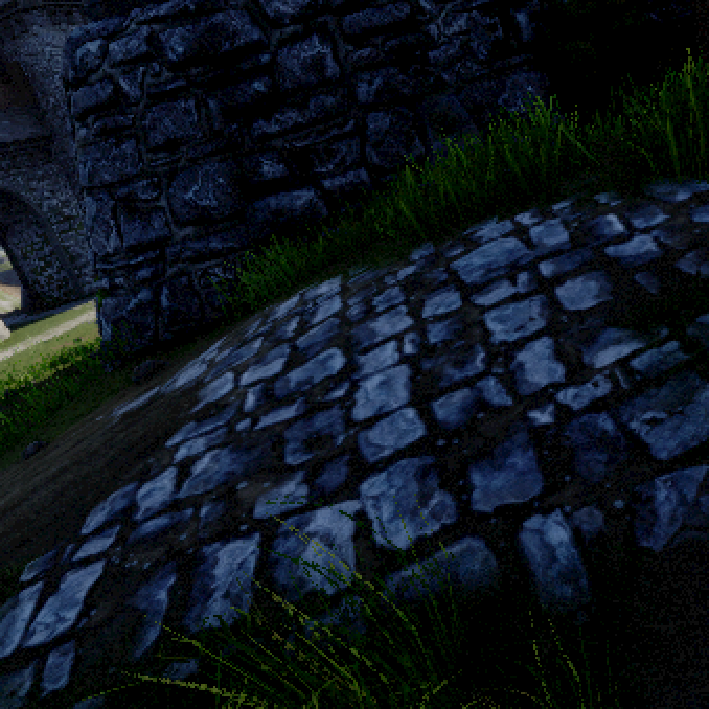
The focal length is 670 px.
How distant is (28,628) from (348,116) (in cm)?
717

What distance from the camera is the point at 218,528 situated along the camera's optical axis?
8.25ft

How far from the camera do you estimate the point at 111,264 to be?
8546mm

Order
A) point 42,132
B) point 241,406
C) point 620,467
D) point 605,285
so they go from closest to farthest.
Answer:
1. point 620,467
2. point 605,285
3. point 241,406
4. point 42,132

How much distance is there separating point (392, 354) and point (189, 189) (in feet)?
18.8

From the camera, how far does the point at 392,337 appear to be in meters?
3.31

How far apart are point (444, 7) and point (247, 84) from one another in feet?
8.26

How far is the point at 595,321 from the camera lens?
8.77 feet

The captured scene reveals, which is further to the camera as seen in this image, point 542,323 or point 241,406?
point 241,406

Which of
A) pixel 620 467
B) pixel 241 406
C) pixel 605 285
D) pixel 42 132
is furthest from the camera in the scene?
pixel 42 132

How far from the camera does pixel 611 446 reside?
2.07 metres

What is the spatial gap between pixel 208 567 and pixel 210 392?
65.1 inches

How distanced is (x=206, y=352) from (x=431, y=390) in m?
2.75

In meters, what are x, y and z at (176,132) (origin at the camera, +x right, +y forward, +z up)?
(-1.92, 8.16, 2.46)

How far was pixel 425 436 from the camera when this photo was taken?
2.53 meters

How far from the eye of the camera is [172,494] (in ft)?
9.48

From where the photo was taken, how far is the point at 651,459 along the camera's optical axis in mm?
1959

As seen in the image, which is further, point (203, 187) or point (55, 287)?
point (55, 287)

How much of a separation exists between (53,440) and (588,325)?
16.4ft

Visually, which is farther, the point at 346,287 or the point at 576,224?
the point at 346,287

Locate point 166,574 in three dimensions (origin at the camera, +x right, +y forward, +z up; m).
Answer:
(-0.63, 2.41, -0.76)

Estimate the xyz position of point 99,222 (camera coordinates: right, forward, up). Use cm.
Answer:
(-289, 855, 150)

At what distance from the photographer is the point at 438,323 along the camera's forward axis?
10.6 feet
